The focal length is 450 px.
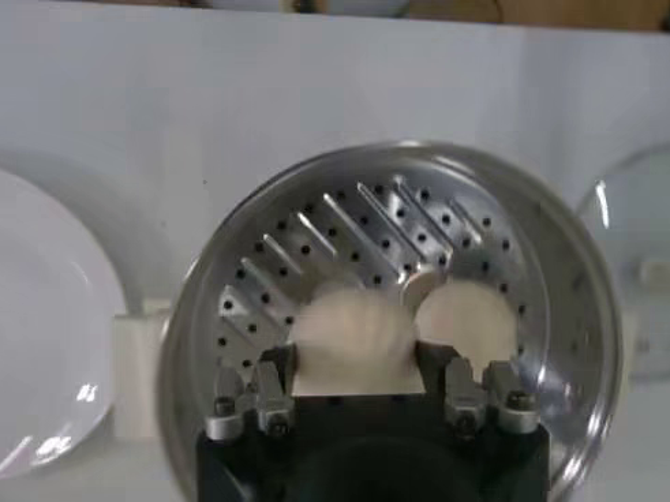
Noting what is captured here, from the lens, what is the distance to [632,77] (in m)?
0.475

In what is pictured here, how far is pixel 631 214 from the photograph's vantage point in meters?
0.508

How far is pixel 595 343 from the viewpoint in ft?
1.027

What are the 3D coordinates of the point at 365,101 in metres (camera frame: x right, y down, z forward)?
(0.030, -0.150, 0.453)

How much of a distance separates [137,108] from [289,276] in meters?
0.242

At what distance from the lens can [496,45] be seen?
1.485 ft

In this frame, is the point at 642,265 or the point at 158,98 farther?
the point at 642,265

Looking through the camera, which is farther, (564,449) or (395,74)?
(395,74)

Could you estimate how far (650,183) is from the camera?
1.644 ft

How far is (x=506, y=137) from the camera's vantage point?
0.472 m

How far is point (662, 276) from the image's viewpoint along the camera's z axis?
1.687 ft

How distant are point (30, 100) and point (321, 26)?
27.9 centimetres

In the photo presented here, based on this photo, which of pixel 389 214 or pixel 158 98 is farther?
pixel 158 98

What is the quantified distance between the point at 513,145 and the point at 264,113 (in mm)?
262

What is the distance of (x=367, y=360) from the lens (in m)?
0.228

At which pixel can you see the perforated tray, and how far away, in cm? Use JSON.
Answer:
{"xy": [385, 225], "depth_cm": 33.1}

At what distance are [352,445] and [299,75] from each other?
0.384 metres

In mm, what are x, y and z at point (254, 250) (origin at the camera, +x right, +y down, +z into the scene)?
(-57, 0, 321)
